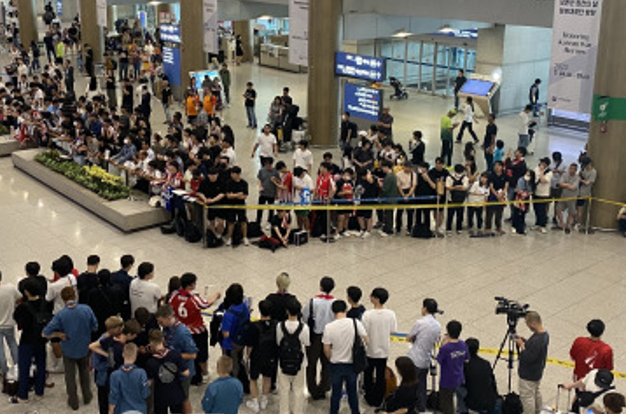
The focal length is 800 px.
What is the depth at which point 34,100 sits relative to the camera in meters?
21.2

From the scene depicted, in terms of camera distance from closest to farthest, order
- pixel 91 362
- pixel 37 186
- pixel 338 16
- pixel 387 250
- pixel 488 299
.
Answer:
pixel 91 362 → pixel 488 299 → pixel 387 250 → pixel 37 186 → pixel 338 16

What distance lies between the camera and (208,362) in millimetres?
9575

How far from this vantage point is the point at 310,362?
858cm

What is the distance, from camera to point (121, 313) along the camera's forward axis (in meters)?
8.83

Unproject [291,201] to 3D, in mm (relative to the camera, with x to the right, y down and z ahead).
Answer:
(-391, -93, 14120)

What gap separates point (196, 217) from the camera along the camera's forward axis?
13.8 m

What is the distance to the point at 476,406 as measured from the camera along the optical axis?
8270 millimetres

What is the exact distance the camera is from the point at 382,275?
12.3 meters

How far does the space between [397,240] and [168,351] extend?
7468mm

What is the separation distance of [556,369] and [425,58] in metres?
22.6

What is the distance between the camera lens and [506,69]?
82.1 ft

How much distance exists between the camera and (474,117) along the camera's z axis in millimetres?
23098

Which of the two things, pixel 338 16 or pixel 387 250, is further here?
pixel 338 16

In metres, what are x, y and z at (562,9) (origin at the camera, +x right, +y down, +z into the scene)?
(4.71, -3.75, 15.30)

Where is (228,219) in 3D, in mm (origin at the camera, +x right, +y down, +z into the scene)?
(-1453, 209, 13587)

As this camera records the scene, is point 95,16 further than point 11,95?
Yes

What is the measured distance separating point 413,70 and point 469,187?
56.7ft

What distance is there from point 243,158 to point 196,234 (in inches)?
243

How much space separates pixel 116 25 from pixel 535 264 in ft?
116

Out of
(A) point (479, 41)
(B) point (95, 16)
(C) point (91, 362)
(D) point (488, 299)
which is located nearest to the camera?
(C) point (91, 362)

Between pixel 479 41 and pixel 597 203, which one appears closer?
pixel 597 203

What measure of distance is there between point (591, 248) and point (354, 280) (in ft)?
15.1
